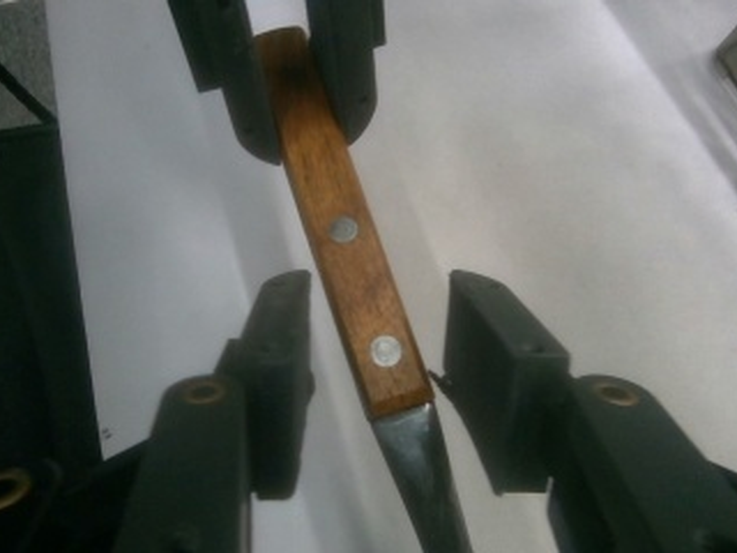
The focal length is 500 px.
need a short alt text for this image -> A riveted, wooden-handled tool with a metal blade lies between dark gripper fingers above a white surface.
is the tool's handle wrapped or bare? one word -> Bare
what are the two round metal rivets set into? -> The rivets are set into the brown wooden handle.
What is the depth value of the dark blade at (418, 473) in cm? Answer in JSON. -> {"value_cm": 8.9}
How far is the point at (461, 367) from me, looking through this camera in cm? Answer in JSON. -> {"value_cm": 9.2}
